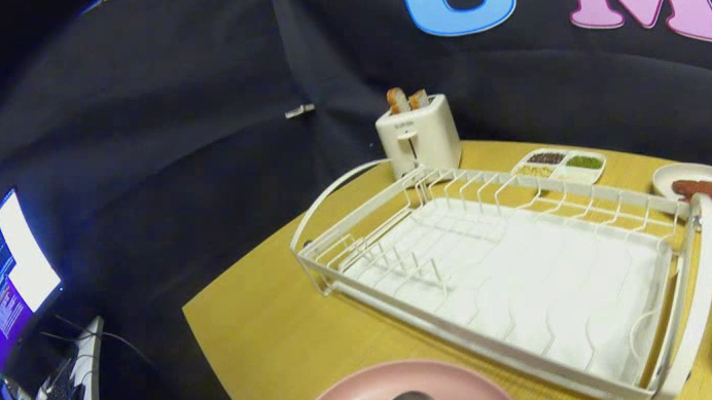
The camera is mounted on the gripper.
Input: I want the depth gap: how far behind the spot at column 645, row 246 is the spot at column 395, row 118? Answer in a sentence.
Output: The front-to-back separation from the spot at column 645, row 246 back to the spot at column 395, row 118 is 31.5 cm.
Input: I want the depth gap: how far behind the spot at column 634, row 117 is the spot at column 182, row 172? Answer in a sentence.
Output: The front-to-back separation from the spot at column 634, row 117 back to the spot at column 182, row 172 is 40.4 cm.
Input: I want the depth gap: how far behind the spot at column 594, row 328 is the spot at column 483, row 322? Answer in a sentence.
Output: The front-to-back separation from the spot at column 594, row 328 back to the spot at column 483, row 322 is 6.7 cm.
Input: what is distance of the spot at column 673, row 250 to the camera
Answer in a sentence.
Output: The spot at column 673, row 250 lies at roughly 24.8 cm from the camera.
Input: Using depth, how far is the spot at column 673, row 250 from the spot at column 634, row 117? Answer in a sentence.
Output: A straight line from the spot at column 673, row 250 to the spot at column 634, row 117 would be 44.2 cm long.
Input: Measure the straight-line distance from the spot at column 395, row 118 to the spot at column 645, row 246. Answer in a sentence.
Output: Measured point to point, the spot at column 395, row 118 and the spot at column 645, row 246 are 45.9 cm apart.
